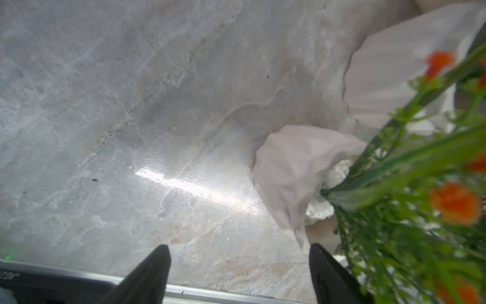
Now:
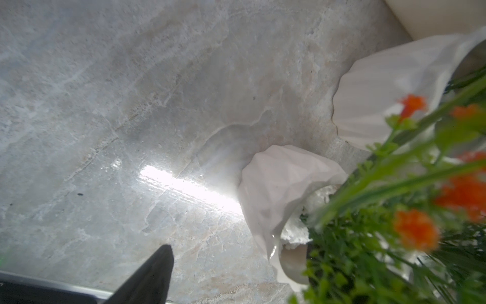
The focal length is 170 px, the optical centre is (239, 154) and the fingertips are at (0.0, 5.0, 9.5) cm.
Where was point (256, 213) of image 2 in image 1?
[278, 188]
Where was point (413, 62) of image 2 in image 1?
[432, 31]
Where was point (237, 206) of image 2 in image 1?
[251, 187]
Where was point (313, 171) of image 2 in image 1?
[335, 143]
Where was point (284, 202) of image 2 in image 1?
[310, 173]
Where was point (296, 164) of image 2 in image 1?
[315, 138]
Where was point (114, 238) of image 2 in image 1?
[130, 224]
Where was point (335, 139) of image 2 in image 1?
[345, 119]
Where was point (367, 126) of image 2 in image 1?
[380, 100]
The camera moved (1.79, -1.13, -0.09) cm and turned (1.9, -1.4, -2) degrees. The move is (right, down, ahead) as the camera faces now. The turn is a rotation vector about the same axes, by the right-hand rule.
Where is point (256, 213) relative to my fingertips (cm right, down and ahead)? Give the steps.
Same point in image 1: (278, 188)
Lens distortion: small
With the camera's turn undone = (278, 188) rotated by (-1.9, 1.4, 2) degrees = (281, 196)
Disparity in x = 281 - 256 = 25 px
Pixels from centre = 281 - 239 = 42 px
Depth = (focal length * move right - pixels from centre * move ahead) / disparity = (170 * 1.79 - 42 * (-0.09)) / 25 = (304.3 - (-3.78)) / 25 = 308.08 / 25 = 12.3 cm
Right of the camera ~ 1.2 cm
Down from the camera ~ 4.0 cm
From the fingertips = (right, down, depth) - fingertips = (1.2, 4.0, 12.3) - (0.0, 5.0, 9.5) = (1.2, -1.0, 2.8) cm
Between the fingers? no
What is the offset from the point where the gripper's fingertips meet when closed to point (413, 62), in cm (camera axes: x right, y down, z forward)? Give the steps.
Same point in image 1: (432, 31)
Lens distortion: small
With the camera's turn undone = (432, 31) rotated by (-1.9, 1.4, 2) degrees = (441, 43)
Disparity in x = 441 - 413 = 28 px
Pixels from centre = 441 - 239 = 202 px
Depth = (focal length * move right - pixels from centre * move ahead) / disparity = (170 * 1.79 - 202 * (-0.09)) / 28 = (304.3 - (-18.18)) / 28 = 322.48 / 28 = 11.5 cm
Right of the camera ~ 11.8 cm
Down from the camera ~ -5.8 cm
From the fingertips = (right, down, depth) - fingertips = (11.8, -5.8, 11.5) - (0.0, 5.0, 9.5) = (11.8, -10.8, 2.0) cm
Between the fingers? no
